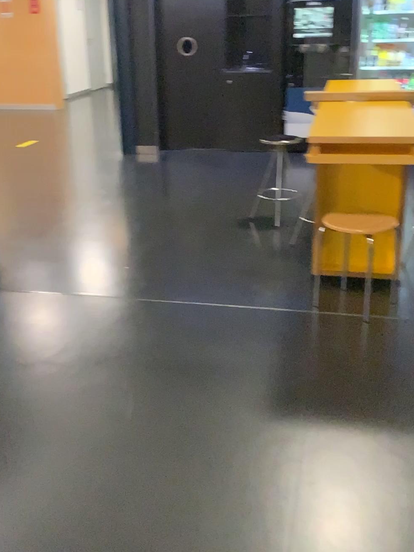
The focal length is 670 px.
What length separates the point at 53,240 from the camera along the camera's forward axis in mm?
4457

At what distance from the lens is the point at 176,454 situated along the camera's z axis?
91.8 inches

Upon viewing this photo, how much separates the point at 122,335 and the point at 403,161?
159cm

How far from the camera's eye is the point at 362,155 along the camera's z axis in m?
3.15

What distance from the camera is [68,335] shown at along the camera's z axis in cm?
318

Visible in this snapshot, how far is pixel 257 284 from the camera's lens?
3697 millimetres

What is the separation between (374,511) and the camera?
2074 mm

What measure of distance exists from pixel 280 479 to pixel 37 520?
76cm

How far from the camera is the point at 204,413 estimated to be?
2.56 m

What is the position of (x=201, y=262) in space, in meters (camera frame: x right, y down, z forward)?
(-0.03, -0.08, 4.03)

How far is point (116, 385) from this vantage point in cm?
275

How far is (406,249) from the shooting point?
12.6 ft

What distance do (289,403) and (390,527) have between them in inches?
26.8

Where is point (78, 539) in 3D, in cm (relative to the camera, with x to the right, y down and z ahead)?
(-37, 76, 197)

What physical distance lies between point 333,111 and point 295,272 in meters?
0.95

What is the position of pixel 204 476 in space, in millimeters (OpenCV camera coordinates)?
(-9, 651, 2225)

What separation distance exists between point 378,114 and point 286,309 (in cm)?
110
